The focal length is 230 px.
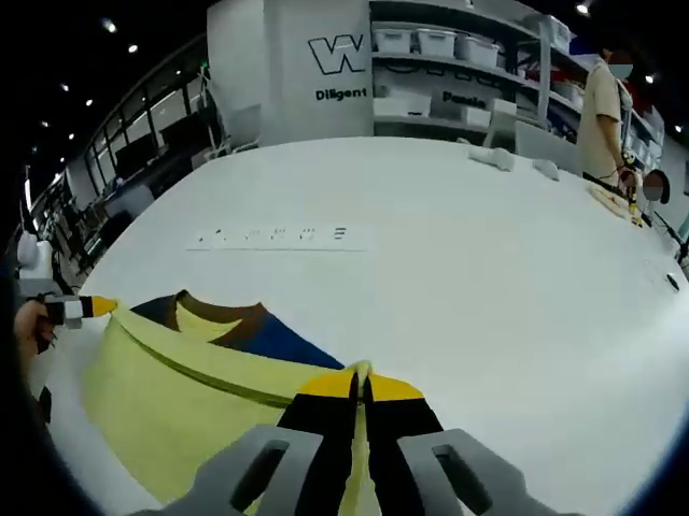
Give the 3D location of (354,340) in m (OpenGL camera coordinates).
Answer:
(-0.002, -0.058, -0.180)

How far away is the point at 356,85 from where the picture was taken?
171.3cm

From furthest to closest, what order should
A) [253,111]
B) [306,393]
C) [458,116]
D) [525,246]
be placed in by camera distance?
1. [458,116]
2. [253,111]
3. [525,246]
4. [306,393]

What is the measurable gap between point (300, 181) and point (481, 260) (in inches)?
14.28

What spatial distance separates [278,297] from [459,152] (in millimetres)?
650

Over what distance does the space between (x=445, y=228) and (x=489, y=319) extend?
145 millimetres

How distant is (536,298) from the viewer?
191 millimetres

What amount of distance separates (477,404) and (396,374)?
0.226 feet

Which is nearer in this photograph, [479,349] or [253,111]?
[479,349]

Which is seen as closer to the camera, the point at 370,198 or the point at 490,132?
the point at 370,198

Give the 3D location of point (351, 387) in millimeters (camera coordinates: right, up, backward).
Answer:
(-2, -53, -91)

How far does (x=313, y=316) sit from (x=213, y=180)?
23.32 inches

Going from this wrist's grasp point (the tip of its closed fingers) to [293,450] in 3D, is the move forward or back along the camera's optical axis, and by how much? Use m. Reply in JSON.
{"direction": "back", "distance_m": 0.079}

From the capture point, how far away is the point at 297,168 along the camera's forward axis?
0.493 m

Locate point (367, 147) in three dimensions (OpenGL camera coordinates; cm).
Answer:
(3.1, 34.9, -58.7)

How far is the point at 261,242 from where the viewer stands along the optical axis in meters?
0.284

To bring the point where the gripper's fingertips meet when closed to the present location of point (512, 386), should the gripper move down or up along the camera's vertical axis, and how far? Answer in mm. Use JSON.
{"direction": "down", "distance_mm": 39}

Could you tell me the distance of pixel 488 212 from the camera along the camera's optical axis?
0.316 meters

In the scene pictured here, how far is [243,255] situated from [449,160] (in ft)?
1.701

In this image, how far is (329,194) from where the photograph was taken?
0.372 m

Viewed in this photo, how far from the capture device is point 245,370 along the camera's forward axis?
0.412 feet

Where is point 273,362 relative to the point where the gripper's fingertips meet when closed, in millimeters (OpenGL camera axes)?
(-64, -5, -2)

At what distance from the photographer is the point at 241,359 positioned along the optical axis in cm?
13.3

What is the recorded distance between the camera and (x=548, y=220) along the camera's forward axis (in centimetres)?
30.3

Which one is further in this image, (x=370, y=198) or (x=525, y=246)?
(x=370, y=198)

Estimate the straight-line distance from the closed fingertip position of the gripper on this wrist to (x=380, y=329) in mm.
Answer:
59

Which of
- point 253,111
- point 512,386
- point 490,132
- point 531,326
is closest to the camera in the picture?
point 512,386
